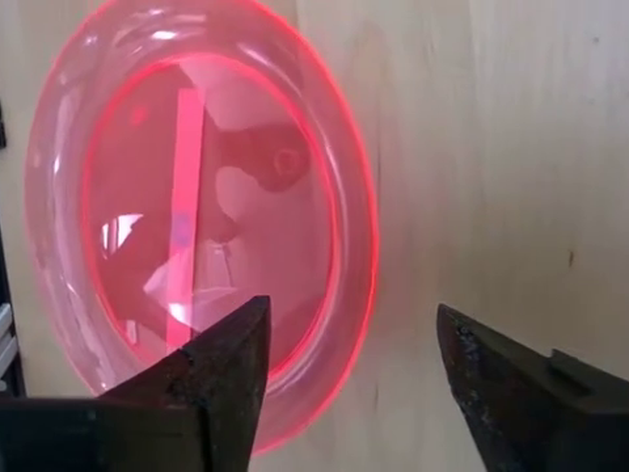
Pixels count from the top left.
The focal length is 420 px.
Depth of the hot pink plate at [201, 209] from the viewer? Use cm. Answer: From the lens, the hot pink plate at [201, 209] is about 15.1 cm away.
How much should the claw move across and up or down to aim at the hot pink plate at [201, 209]? Use cm. Answer: You point straight at the hot pink plate at [201, 209] after moving 4.8 cm to the left and 1.3 cm up.
